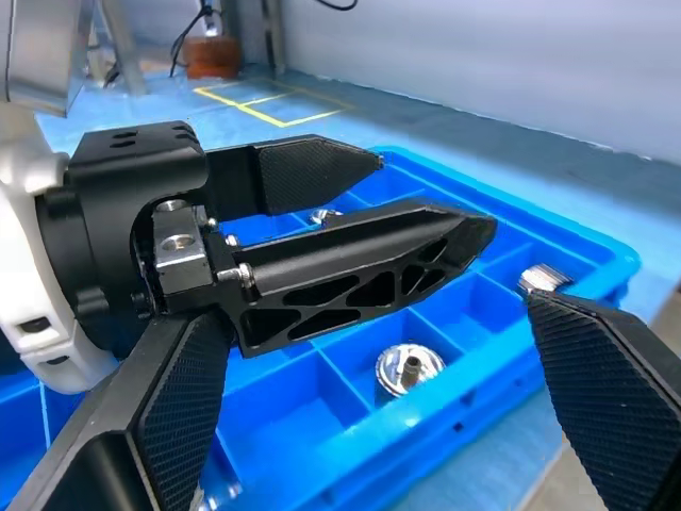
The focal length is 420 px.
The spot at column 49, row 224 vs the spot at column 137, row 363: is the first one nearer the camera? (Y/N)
N

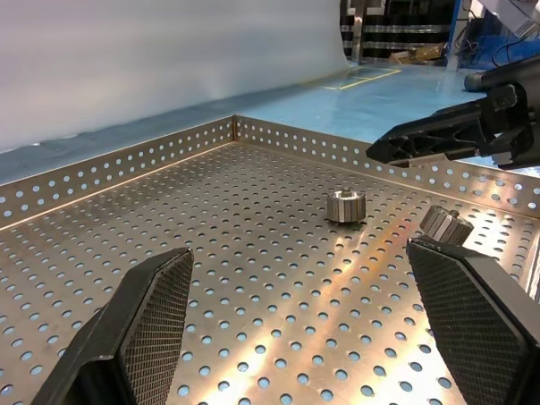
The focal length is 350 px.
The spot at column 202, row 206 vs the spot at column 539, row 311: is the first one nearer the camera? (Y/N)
N

